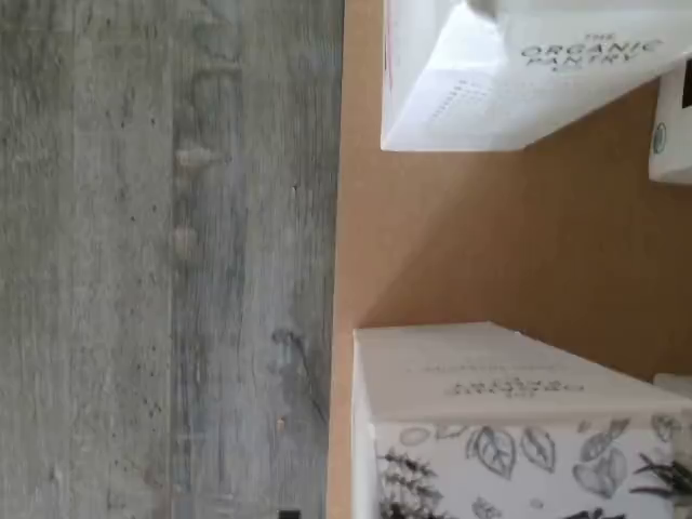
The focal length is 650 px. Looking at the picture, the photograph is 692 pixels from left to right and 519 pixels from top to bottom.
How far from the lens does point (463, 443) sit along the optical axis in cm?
12.1

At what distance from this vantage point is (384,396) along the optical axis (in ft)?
0.47

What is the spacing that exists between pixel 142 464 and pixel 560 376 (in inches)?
11.44

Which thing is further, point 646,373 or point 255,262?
point 255,262

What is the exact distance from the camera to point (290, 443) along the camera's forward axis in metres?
0.38

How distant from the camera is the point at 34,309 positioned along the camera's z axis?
1.206ft

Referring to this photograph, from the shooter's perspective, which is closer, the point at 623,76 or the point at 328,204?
the point at 623,76

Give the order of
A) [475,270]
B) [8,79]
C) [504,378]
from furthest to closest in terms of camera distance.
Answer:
1. [8,79]
2. [475,270]
3. [504,378]

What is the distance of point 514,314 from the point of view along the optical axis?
0.31 meters

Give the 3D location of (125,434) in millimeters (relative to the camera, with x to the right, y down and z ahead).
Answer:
(-131, 93, 373)

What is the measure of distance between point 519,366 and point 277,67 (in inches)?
10.25

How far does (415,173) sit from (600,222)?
0.294 feet

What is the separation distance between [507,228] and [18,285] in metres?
0.27

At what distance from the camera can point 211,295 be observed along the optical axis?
37.4 cm

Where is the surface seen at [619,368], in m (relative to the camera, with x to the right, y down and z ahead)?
(0.124, 0.045, 0.308)

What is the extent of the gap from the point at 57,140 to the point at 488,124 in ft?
0.82

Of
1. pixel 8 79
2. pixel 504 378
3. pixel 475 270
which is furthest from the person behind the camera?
pixel 8 79

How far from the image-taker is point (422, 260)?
307 millimetres

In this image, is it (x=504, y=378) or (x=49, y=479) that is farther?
(x=49, y=479)

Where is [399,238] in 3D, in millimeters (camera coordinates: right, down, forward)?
(21, -16, 307)

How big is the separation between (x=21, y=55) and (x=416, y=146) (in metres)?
0.23

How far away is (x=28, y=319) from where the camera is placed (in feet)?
1.21

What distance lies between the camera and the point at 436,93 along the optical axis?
0.19 meters
